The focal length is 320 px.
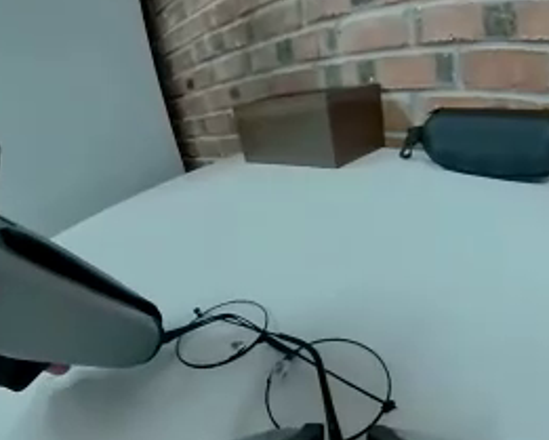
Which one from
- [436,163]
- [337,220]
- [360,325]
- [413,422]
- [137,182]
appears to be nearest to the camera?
[413,422]

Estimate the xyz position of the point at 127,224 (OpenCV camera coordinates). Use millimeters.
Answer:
(-197, 2, 425)

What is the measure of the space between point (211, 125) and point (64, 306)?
767 mm

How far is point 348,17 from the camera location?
43.6cm

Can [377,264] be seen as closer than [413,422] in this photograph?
No

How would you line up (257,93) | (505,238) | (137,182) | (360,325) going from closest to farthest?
(360,325)
(505,238)
(257,93)
(137,182)

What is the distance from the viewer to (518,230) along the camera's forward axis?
0.194m

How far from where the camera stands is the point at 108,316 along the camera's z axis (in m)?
0.130

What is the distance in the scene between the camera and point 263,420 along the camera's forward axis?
12.5 centimetres

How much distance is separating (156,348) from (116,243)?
264 mm

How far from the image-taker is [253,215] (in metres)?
0.335

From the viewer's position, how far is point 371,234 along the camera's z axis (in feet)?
0.792

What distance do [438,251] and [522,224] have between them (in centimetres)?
8.1

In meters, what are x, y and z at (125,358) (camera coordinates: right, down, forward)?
(-0.072, 0.062, 0.138)

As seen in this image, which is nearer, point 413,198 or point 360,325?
point 360,325

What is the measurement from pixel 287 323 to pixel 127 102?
30.06 inches

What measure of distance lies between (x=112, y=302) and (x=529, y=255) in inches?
9.52

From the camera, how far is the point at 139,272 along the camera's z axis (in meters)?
0.289

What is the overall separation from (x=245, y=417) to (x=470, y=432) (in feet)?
0.320

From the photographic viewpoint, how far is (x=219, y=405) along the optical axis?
0.454 feet

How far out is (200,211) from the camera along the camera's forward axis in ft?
1.282

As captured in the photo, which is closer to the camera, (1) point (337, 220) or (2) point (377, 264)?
(2) point (377, 264)

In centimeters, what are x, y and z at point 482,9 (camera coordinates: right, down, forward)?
(22.7, -25.9, 29.6)
